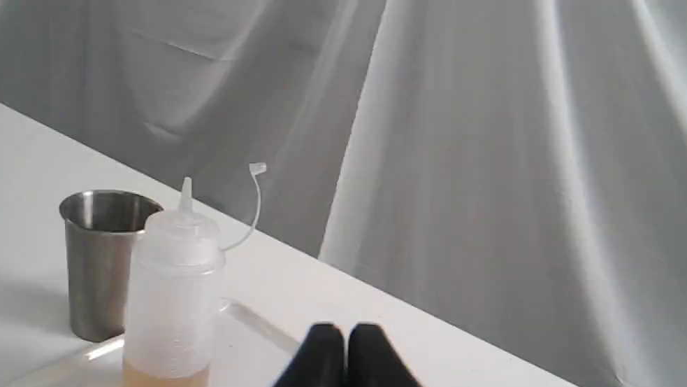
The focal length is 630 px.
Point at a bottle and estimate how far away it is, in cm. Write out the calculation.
Pixel: (172, 306)
Endpoints: (127, 301), (218, 311)
Size in the image = √((218 - 127)² + (311 - 301)²) = 92 px
Physical size ≈ 6.7 cm
Depth = focal length · physical size / size in the image = 630 · 6.7 / 92 = 45.9 cm
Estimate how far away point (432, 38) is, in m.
1.422
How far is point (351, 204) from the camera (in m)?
1.619
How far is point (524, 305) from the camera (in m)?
1.435
